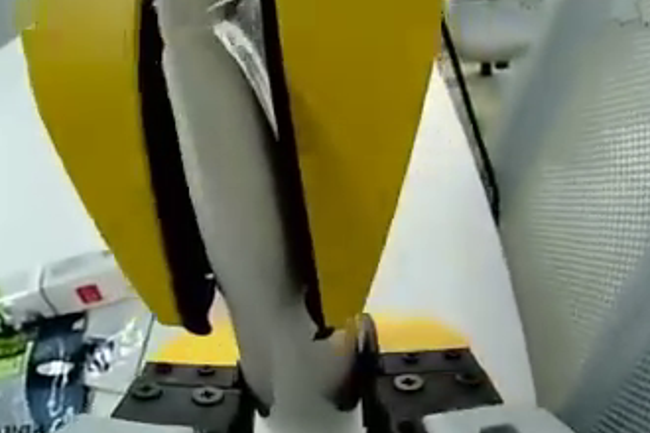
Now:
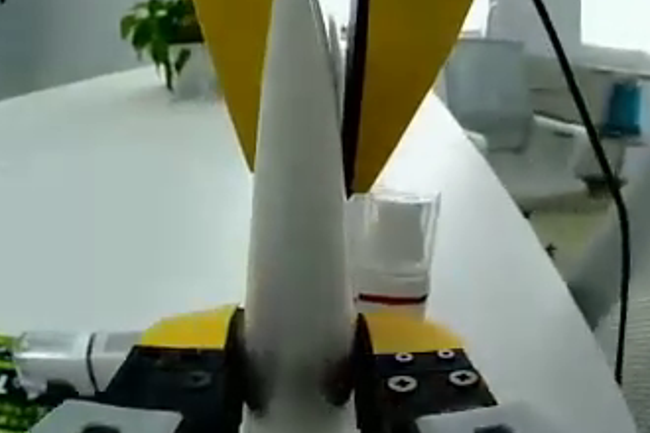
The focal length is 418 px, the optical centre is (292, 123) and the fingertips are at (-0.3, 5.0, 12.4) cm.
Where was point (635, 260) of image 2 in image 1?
[545, 123]
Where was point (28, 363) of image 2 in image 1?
[7, 302]
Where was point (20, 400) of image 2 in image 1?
[11, 333]
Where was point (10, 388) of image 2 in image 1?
[4, 326]
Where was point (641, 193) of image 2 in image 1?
[542, 66]
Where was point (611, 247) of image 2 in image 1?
[528, 111]
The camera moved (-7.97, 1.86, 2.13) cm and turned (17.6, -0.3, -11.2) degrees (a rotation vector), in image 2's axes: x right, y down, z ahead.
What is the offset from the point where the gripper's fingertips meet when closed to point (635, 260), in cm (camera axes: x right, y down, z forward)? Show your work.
Match in image 1: (545, 123)
Lens distortion: too large to triangulate
Depth by eye: about 19.1 cm
Right of the camera: about 22.2 cm
Down from the camera: about 8.9 cm
From the fingertips = (right, down, depth) - fingertips = (22.2, 8.9, 19.1) - (-0.3, 5.0, 12.4) = (22.5, 3.9, 6.7) cm
Would closing now pinch that exact spot? no
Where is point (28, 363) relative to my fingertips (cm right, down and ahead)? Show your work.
Match in image 1: (7, 302)
Lens distortion: too large to triangulate
Depth by eye: about 14.5 cm
Right of the camera: about -12.6 cm
Down from the camera: about 11.4 cm
From the fingertips = (right, down, depth) - fingertips = (-12.6, 11.4, 14.5) - (-0.3, 5.0, 12.4) = (-12.3, 6.4, 2.1) cm
Would closing now pinch that exact spot? no
